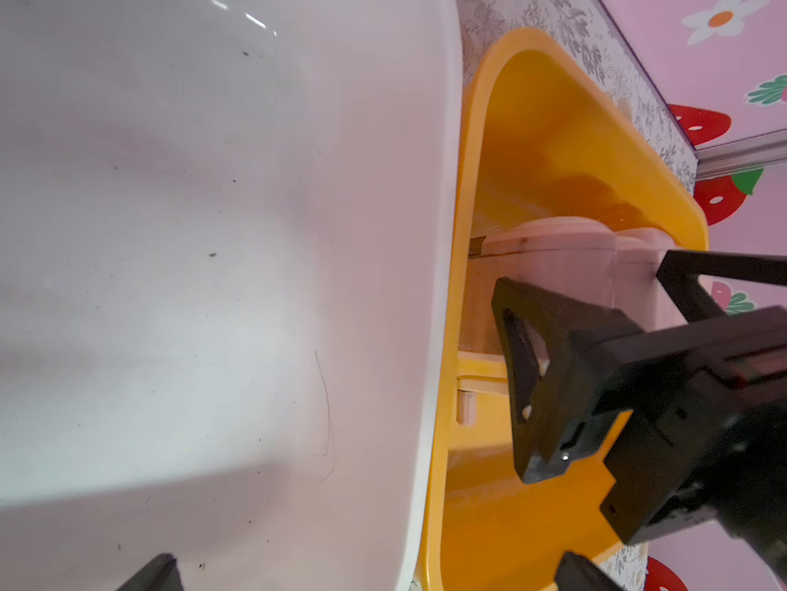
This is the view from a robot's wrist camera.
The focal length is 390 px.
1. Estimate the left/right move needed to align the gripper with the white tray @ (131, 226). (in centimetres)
left: 8.6 centimetres
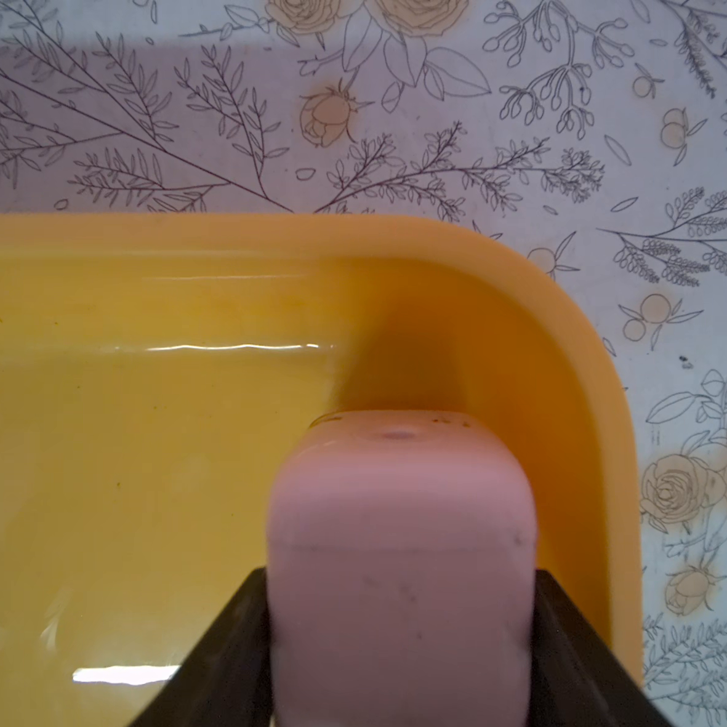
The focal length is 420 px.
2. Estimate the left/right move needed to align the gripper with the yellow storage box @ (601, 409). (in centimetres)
right: 4.2 centimetres
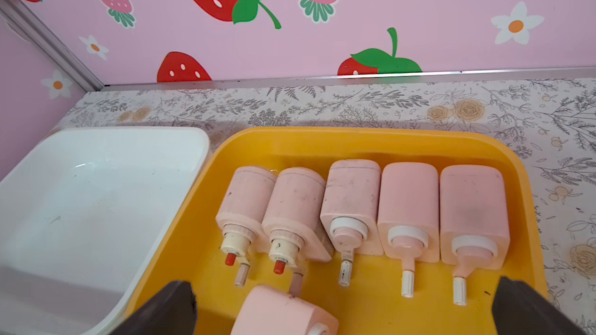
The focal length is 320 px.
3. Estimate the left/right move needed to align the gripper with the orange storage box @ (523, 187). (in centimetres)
right: 15.3 centimetres
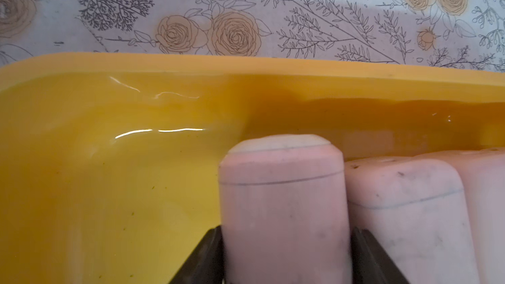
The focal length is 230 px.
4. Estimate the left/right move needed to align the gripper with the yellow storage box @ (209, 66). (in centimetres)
left: 3.3 centimetres
